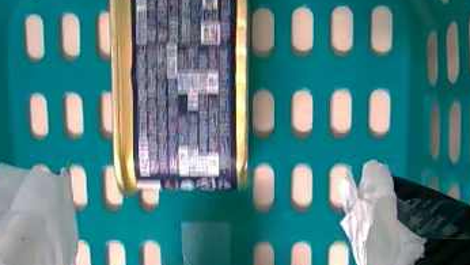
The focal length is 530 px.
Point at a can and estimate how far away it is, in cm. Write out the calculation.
Pixel: (181, 69)
Opposite edges: (111, 65), (246, 63)
Apparent size = √((246 − 111)² + (65 − 63)²) = 135 px
Actual size ≈ 5.1 cm
Depth = focal length × actual size / apparent size = 530 × 5.1 / 135 = 20.0 cm
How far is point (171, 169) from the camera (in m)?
0.206
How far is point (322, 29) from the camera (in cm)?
24.5
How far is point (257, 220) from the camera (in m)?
0.260
